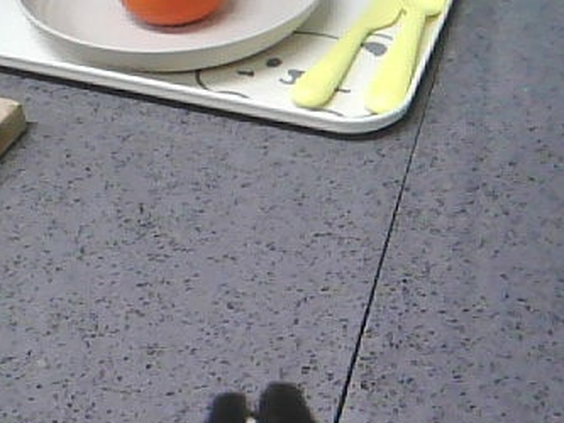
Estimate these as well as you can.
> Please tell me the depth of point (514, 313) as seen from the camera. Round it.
Estimated at 0.35 metres.
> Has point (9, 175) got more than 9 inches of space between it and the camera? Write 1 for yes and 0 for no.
1
